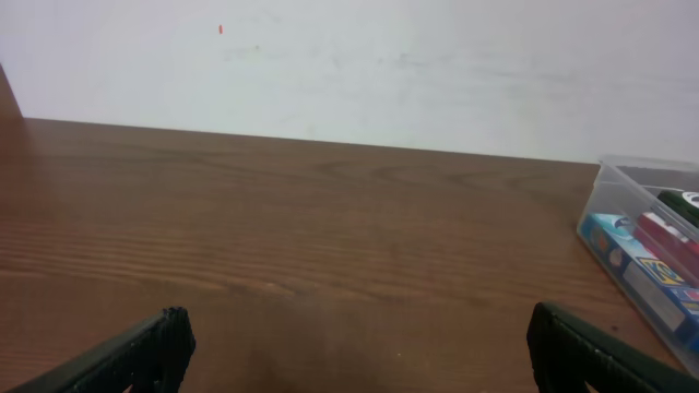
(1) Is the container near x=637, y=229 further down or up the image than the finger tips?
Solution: up
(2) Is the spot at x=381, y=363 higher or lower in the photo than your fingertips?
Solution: lower
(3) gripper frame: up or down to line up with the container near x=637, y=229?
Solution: down
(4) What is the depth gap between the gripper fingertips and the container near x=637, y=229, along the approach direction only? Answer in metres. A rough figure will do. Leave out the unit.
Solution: 0.22
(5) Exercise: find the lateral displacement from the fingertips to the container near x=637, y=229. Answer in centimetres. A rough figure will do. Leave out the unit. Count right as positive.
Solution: +28
